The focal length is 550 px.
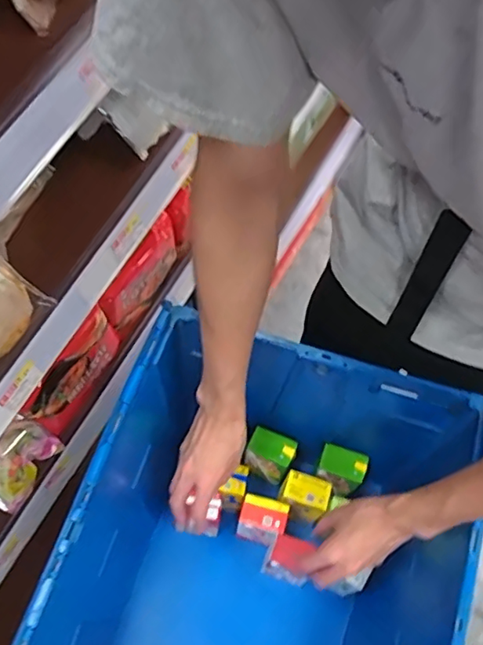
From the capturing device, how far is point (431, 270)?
1.904 feet

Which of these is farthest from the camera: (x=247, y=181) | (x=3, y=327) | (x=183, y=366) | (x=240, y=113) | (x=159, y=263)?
(x=159, y=263)

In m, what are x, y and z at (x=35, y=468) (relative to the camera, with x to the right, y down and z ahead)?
(-0.320, 0.229, 0.812)

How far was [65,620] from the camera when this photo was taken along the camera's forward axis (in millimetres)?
534

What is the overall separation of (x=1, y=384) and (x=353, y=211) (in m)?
0.441

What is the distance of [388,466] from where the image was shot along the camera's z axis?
30.96 inches

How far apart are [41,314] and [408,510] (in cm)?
46.5

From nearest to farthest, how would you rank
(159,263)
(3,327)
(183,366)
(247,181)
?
(247,181)
(3,327)
(183,366)
(159,263)

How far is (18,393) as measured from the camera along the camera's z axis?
639mm

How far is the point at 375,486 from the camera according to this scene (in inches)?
33.32

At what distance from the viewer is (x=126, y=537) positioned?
26.32 inches

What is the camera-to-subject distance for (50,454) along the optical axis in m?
0.826

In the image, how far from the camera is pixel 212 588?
817mm

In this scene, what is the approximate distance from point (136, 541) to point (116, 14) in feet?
1.954

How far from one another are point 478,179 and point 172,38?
0.197 meters

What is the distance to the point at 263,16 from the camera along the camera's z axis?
330mm

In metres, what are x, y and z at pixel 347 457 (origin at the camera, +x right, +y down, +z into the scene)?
(0.150, 0.198, 0.776)

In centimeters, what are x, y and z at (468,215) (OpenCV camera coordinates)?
(15.7, -6.7, 42.5)

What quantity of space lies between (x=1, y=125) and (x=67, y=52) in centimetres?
10.0

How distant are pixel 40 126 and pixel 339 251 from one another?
34.0 centimetres

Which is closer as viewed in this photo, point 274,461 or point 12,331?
point 12,331

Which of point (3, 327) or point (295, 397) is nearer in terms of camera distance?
point (3, 327)

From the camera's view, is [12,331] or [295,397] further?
[295,397]
